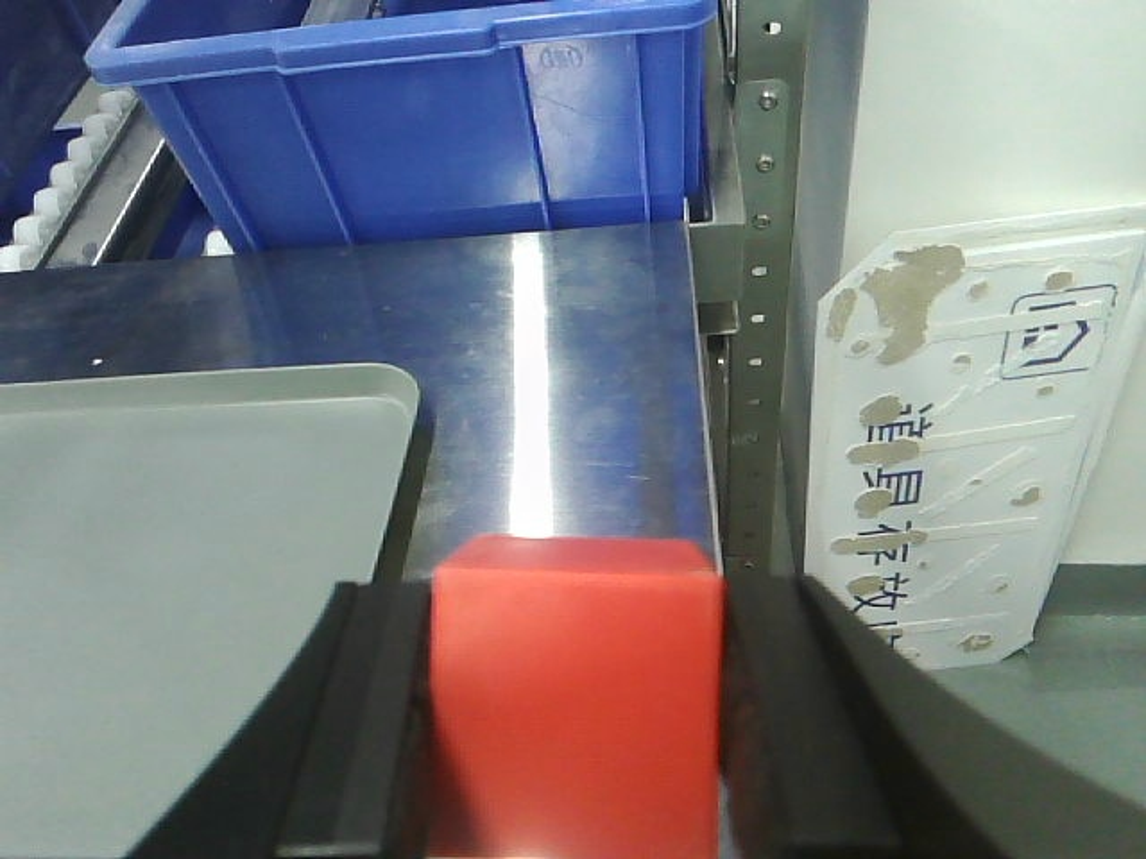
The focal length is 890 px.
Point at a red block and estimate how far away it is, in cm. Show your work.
Position in the image: (573, 645)
Edges: (431, 696), (719, 700)
Size in the image = sqrt((719 - 431)^2 + (700 - 696)^2) = 288 px
True size ≈ 3.2 cm
Depth = focal length * true size / size in the image = 890 * 3.2 / 288 = 9.9 cm
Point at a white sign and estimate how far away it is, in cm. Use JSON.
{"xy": [949, 448], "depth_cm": 89.3}
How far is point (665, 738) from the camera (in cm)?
10.1
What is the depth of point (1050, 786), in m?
0.070
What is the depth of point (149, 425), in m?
0.451
